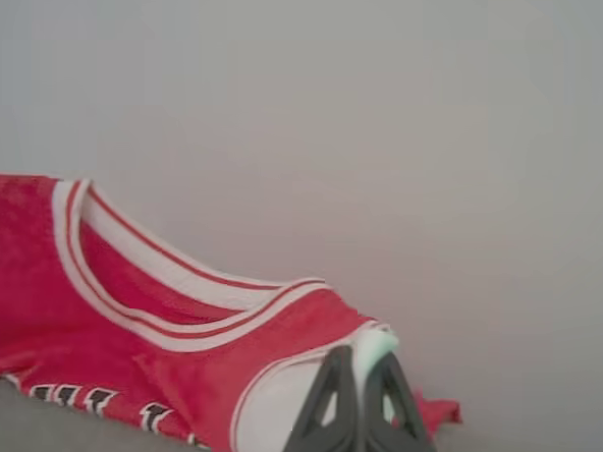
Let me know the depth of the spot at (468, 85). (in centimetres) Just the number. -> 27.3
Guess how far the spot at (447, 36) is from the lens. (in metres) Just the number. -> 0.263
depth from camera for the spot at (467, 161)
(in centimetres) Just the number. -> 30.0
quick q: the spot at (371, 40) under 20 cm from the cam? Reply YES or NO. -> NO.
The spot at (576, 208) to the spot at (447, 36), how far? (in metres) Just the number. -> 0.129
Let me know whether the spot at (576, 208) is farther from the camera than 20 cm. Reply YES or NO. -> YES.
